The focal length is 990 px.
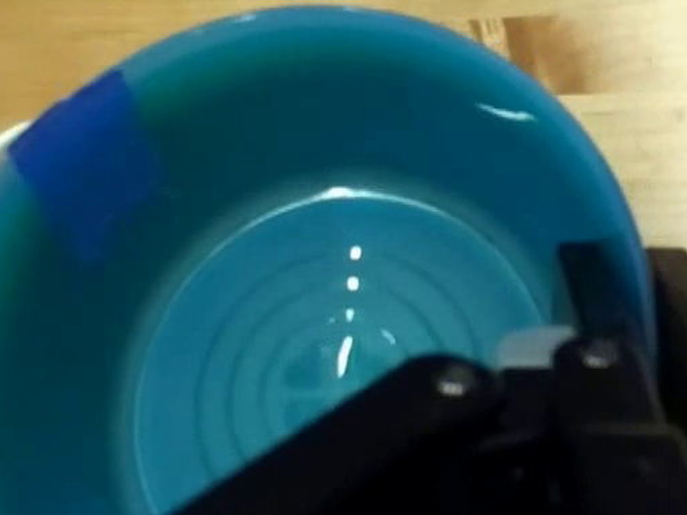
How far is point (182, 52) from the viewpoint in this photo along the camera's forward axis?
0.599ft

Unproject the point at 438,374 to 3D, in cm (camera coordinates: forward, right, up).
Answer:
(11.8, 1.1, -1.4)

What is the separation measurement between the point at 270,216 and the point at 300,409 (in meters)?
0.039

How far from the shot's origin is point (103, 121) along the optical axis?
0.185 meters

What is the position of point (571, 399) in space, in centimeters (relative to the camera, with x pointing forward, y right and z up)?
(11.5, 2.7, -1.7)

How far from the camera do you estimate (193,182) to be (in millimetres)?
197

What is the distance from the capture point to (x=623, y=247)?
15.3cm

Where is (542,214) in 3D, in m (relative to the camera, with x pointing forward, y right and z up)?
(0.177, 0.036, 0.008)

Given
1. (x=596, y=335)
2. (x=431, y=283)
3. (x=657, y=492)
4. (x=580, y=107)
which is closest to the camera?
(x=657, y=492)

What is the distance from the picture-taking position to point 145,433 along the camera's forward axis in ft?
0.659

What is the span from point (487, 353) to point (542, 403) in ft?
0.217

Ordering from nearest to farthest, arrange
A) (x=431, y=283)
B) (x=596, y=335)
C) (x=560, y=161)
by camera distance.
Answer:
(x=596, y=335) < (x=560, y=161) < (x=431, y=283)

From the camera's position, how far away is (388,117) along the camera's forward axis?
18.7 cm

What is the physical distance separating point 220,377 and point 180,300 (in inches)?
0.70

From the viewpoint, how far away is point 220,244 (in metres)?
0.205

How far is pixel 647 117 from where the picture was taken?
28.8 cm

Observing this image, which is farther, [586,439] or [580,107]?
[580,107]

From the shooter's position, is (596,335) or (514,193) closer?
(596,335)

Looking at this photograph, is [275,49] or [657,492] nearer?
[657,492]

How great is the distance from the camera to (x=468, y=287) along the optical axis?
192mm

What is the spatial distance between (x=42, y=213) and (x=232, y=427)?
5.4 cm

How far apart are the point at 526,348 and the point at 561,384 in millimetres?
20

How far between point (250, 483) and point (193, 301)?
0.105m
